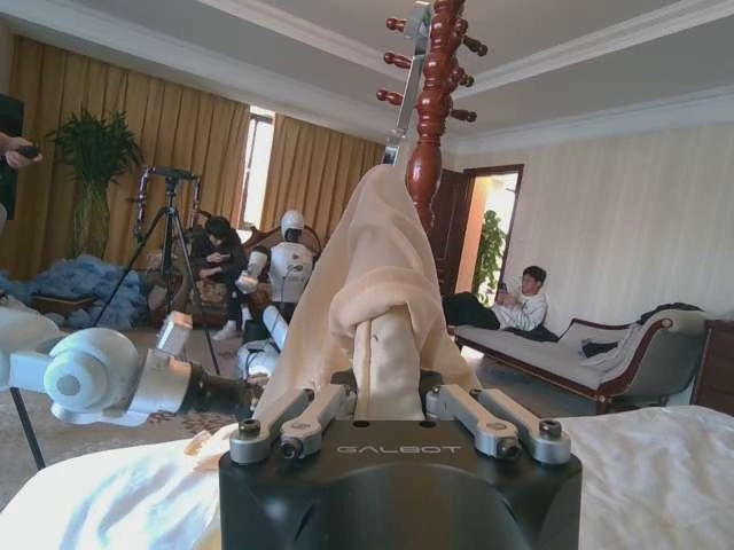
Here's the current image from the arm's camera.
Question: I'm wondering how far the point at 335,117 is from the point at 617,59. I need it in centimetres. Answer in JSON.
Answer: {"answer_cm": 280}

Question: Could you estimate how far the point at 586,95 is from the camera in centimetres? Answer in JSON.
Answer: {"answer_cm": 368}

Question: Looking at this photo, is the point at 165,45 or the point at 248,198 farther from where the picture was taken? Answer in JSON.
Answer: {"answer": "point at 248,198"}

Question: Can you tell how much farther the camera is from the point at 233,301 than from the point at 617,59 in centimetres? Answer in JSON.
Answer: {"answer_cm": 73}

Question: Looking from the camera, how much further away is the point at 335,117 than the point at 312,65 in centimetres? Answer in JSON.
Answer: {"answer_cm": 90}

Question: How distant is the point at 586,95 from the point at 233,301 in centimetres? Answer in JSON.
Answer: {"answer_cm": 339}

